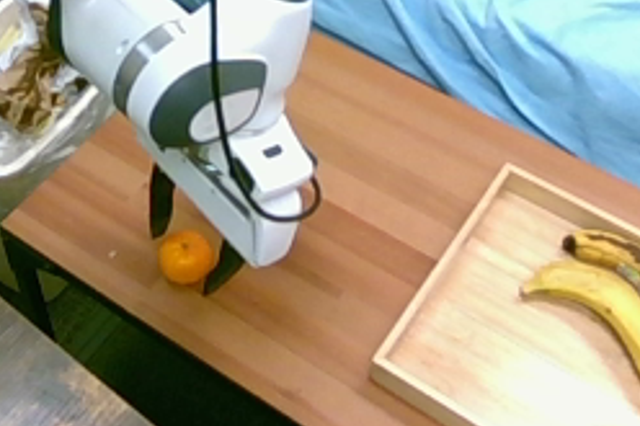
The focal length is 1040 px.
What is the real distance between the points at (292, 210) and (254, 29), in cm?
19.0
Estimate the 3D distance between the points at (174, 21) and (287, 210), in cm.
21.0
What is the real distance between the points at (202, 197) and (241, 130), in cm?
16.1
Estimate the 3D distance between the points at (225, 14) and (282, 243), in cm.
23.7
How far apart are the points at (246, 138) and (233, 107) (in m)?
0.10
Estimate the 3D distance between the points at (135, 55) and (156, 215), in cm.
29.9
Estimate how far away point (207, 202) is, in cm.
97.8
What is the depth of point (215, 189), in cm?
96.4
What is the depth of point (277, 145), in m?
0.92
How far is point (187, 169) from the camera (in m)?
0.99
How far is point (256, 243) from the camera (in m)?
0.94
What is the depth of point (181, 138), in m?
0.80
